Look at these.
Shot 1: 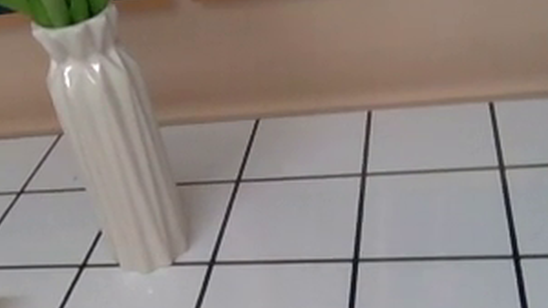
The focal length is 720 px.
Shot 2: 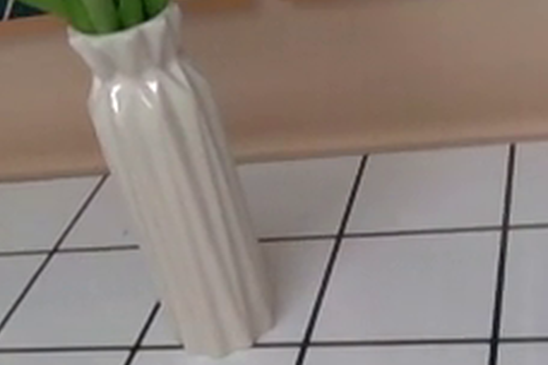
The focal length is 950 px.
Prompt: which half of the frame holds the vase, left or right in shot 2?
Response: left

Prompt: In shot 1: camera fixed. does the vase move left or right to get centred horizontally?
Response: right

